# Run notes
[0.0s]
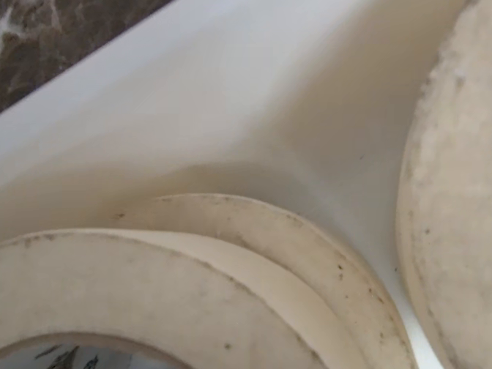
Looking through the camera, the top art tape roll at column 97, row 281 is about 89mm away.
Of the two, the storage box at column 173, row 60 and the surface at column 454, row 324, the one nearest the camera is the surface at column 454, row 324.
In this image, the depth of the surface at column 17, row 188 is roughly 123mm.
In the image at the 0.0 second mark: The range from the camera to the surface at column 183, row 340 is 85mm.
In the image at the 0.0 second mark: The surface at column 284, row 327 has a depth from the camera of 82mm.
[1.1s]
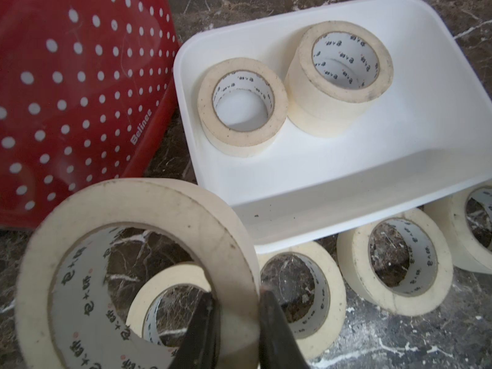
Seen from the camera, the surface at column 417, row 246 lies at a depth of 267mm.
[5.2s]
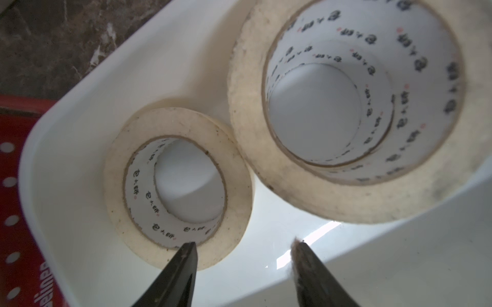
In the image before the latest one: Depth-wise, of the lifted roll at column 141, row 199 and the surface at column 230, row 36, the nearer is the lifted roll at column 141, row 199.
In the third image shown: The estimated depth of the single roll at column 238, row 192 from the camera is 120mm.
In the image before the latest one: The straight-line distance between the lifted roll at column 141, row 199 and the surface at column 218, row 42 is 249mm.
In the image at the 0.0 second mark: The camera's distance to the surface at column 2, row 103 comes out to 208mm.
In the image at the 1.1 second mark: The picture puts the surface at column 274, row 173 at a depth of 288mm.
